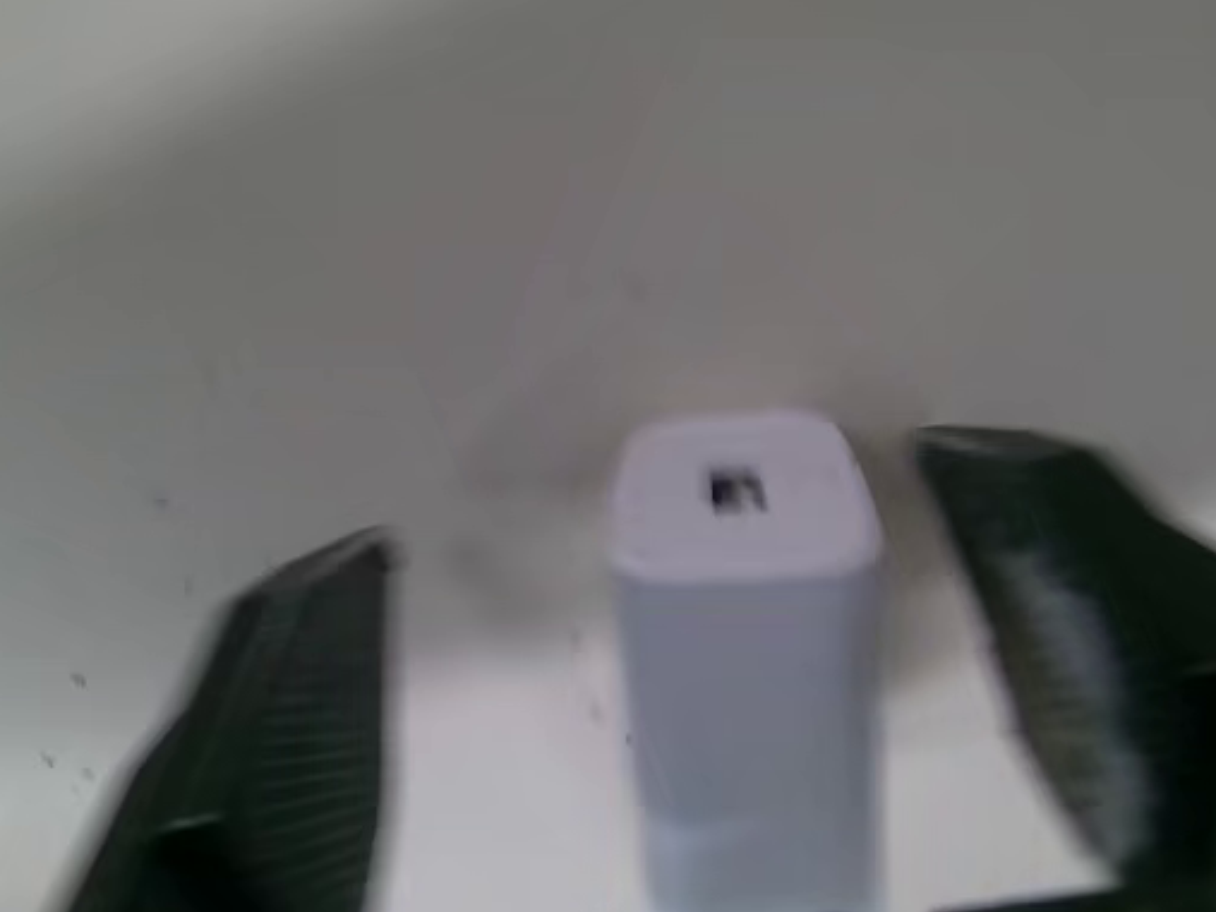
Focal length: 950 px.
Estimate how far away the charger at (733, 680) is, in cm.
8.9
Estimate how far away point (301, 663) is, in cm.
7.9
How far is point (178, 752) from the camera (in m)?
0.070
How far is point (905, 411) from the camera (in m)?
0.106
